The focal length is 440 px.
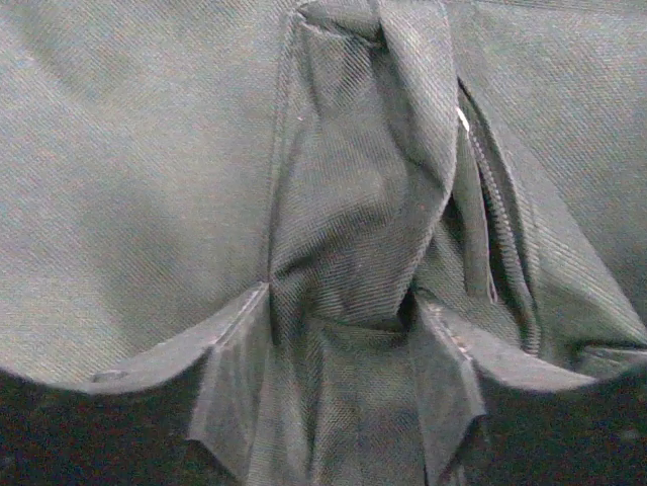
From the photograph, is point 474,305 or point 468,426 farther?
point 474,305

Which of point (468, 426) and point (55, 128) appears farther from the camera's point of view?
point (55, 128)

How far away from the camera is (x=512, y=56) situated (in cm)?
13.2

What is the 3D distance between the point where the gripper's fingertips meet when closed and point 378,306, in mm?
22

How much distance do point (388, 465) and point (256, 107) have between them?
119 millimetres

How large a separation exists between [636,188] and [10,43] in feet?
0.65

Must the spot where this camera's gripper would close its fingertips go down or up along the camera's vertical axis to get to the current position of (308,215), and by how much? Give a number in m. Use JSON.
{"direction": "up", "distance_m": 0.027}

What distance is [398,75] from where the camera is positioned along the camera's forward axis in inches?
4.86

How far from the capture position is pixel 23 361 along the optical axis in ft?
0.44

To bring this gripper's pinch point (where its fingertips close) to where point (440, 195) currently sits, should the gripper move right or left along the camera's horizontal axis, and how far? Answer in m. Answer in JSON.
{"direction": "right", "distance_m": 0.028}

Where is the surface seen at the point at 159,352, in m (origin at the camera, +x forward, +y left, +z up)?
(0.092, 0.034, -0.023)

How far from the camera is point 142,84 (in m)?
0.14

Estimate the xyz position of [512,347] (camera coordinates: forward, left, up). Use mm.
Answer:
(91, -40, -22)

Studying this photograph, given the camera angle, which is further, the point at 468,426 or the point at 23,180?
the point at 23,180

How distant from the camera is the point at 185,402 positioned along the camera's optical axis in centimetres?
7.2

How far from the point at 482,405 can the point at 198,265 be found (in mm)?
98

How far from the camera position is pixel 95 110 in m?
0.14

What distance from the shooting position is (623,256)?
13.2cm

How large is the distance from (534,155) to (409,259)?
5.0 centimetres

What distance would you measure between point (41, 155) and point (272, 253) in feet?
0.25

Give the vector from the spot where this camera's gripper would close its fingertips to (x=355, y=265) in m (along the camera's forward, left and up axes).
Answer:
(-0.013, -0.005, 0.012)

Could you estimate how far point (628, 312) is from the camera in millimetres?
115

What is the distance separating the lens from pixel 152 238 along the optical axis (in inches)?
5.44

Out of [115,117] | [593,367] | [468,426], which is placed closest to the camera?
[468,426]

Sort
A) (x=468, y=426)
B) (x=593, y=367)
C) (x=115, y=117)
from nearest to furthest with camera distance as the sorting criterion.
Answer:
(x=468, y=426) → (x=593, y=367) → (x=115, y=117)

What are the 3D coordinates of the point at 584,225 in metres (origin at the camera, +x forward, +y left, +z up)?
(0.132, -0.082, 0.006)

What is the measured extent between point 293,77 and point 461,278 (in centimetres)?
8.2
